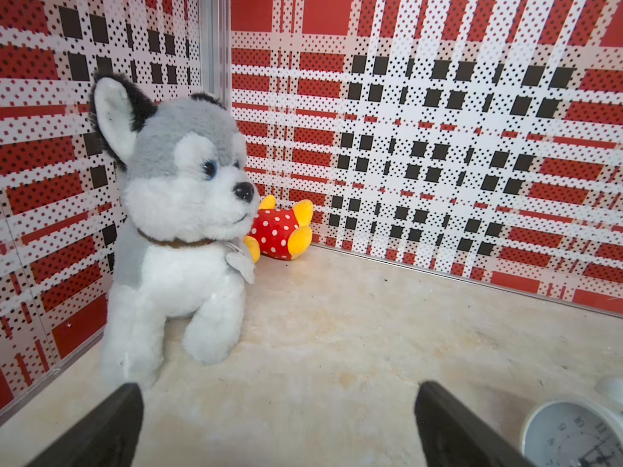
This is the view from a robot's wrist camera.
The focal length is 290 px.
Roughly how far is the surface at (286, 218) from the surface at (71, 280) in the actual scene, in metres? around 0.282 metres
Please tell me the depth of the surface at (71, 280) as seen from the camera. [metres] around 0.287 metres
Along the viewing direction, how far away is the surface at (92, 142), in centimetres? around 28.3 centimetres
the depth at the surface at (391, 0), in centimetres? around 40.0 centimetres
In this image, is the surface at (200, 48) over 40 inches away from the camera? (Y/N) N
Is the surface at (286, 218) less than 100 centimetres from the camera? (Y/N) Y
